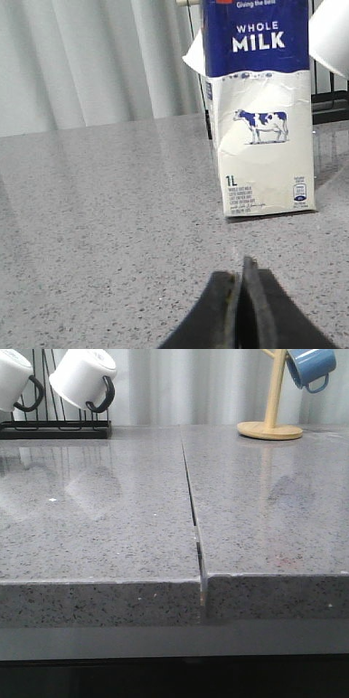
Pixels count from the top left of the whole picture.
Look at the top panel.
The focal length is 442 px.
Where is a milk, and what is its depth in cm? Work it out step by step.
Pixel: (260, 109)
Edges: (210, 109), (310, 105)
Size in the image = √((310 - 210)² + (109 - 105)²) = 100 px
Actual size ≈ 7.3 cm
Depth = focal length × actual size / size in the image = 442 × 7.3 / 100 = 32.3 cm
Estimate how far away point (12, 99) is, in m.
0.734
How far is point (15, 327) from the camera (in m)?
0.262
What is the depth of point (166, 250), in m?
0.327
